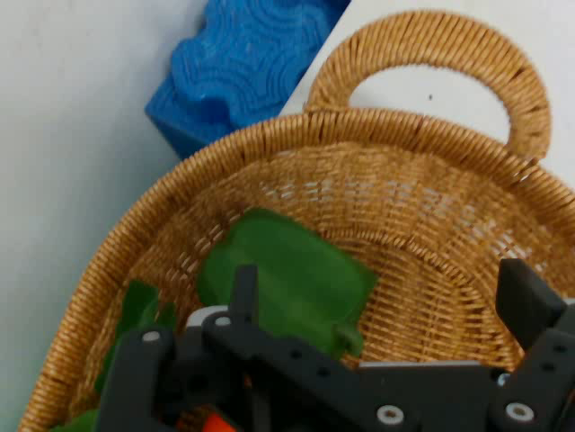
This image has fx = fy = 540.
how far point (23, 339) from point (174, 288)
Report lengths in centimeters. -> I'd say 27.5 cm.
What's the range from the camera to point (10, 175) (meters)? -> Around 0.391 m.
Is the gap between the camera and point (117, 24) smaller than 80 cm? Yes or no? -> Yes.
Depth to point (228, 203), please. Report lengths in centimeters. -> I'd say 28.8 cm.
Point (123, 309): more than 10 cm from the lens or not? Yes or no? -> Yes.
